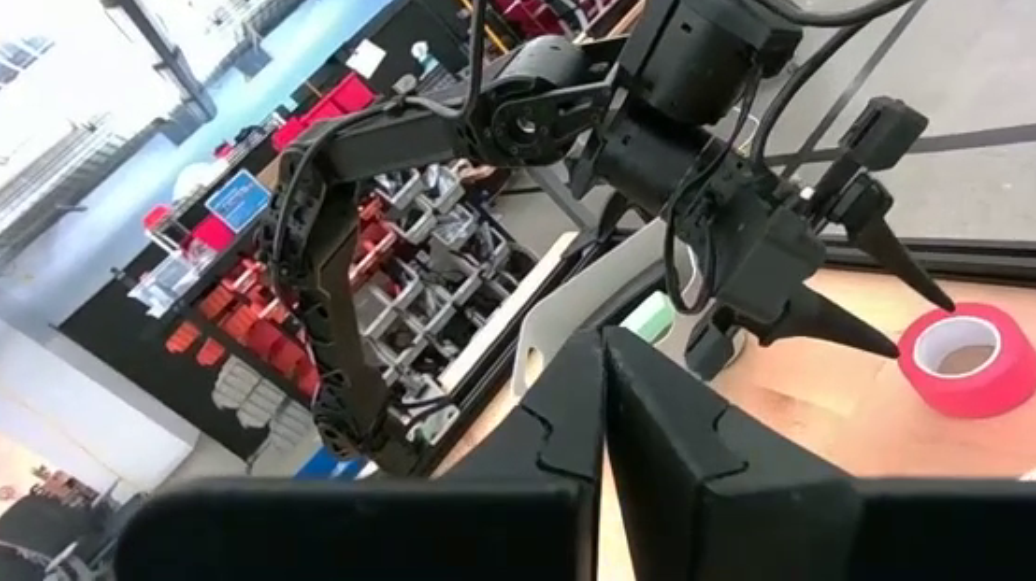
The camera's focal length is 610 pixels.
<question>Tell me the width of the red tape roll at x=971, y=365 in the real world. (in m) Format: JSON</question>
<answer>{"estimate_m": 0.059}</answer>
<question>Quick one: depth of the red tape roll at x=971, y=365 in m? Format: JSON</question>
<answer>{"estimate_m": 0.324}</answer>
